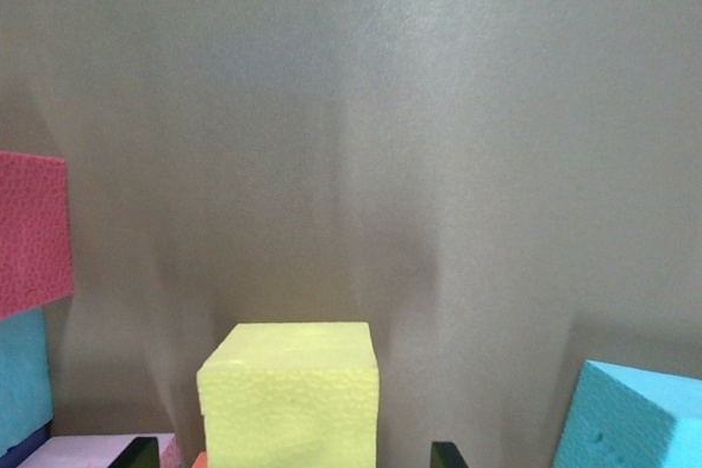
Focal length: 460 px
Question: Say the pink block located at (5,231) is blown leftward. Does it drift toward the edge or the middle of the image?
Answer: the edge

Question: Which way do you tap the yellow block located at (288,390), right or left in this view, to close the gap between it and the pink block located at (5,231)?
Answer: left

